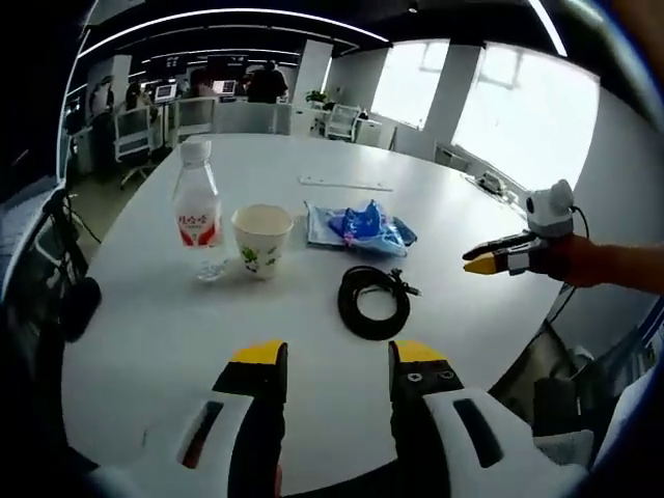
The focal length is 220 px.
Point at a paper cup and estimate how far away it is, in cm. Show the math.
Position in the image: (261, 225)
Edges: (245, 269), (268, 205)
Size in pixels = sqrt((268 - 245)^2 + (269 - 205)^2) = 68 px
Physical size ≈ 8.7 cm
Depth = focal length * physical size / size in pixels = 220 * 8.7 / 68 = 28.1 cm
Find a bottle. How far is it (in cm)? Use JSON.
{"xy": [197, 202], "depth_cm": 18.2}
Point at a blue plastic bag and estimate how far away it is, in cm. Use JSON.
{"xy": [367, 228], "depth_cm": 39.7}
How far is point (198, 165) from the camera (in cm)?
16.9
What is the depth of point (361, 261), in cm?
35.5
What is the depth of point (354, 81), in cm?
434.2
